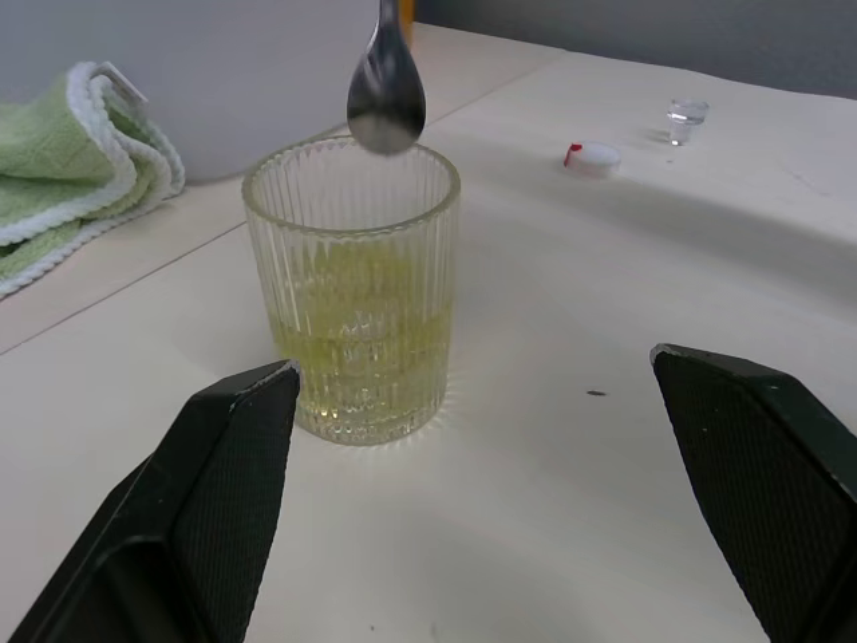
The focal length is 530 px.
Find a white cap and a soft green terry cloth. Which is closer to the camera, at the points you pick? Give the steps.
White cap: pixel (596, 160), depth ≈ 37.0 cm
Soft green terry cloth: pixel (87, 164), depth ≈ 27.1 cm
Comparison: 27.1 < 37.0
Closer to the camera: soft green terry cloth
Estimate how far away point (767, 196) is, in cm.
35.6
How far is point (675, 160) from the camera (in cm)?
39.8
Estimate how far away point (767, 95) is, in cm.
51.9
